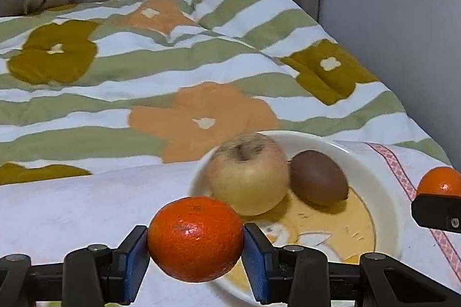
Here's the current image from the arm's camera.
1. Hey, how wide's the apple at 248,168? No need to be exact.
7 centimeters
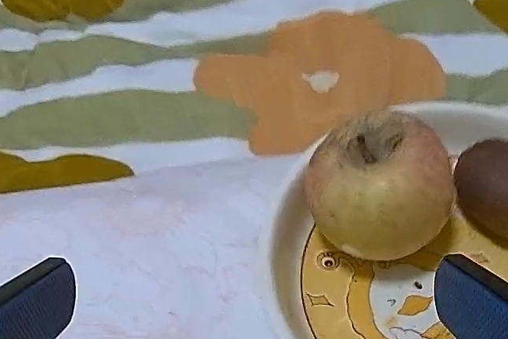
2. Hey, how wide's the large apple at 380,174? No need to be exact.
7 centimeters
